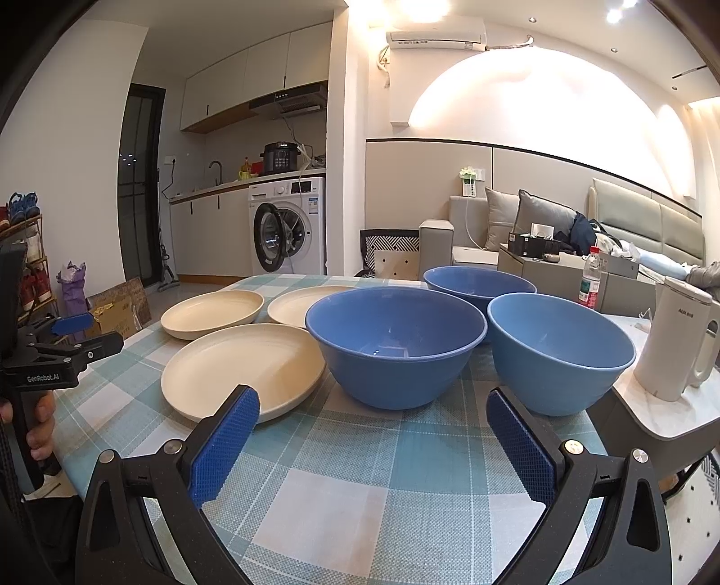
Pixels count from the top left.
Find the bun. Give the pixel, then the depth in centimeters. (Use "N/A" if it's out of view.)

N/A

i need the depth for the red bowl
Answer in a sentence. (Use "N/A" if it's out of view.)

N/A

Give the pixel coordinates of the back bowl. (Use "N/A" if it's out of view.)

(479, 281)

